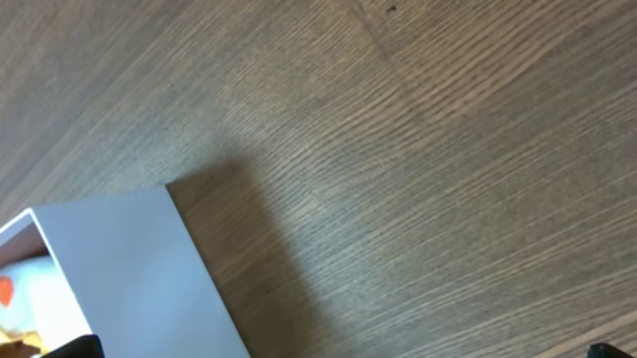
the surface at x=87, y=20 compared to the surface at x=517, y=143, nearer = surface at x=517, y=143
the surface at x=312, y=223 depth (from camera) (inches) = 11
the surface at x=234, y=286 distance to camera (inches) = 12
